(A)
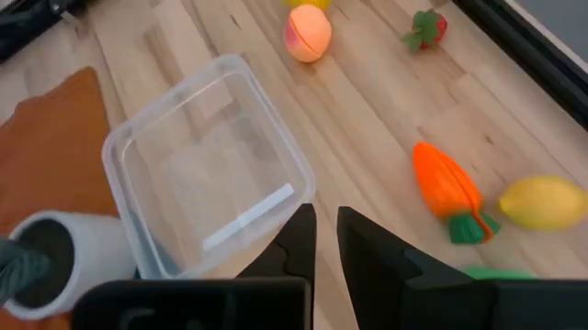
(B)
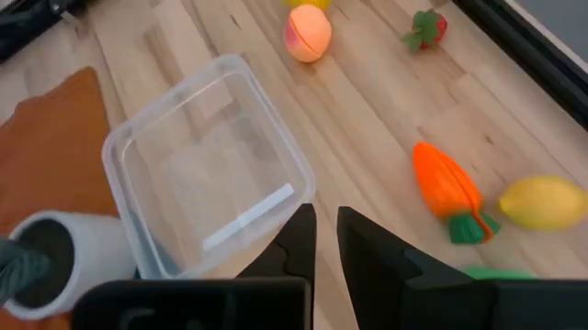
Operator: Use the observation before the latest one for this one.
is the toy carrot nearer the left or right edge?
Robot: right
